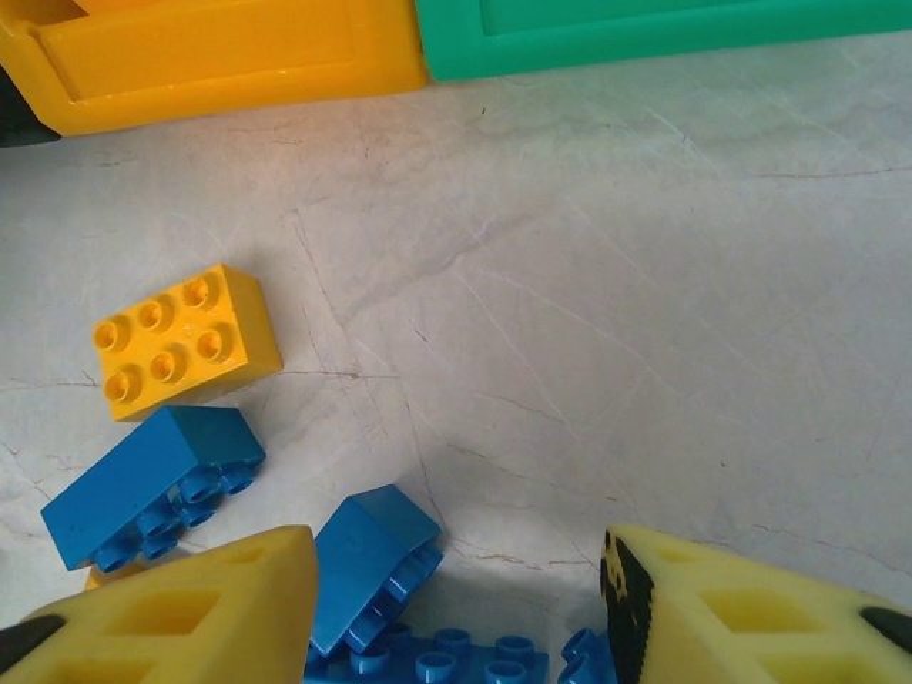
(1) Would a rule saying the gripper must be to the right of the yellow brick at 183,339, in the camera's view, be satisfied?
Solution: yes
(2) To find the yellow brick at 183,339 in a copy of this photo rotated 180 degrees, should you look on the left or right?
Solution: right
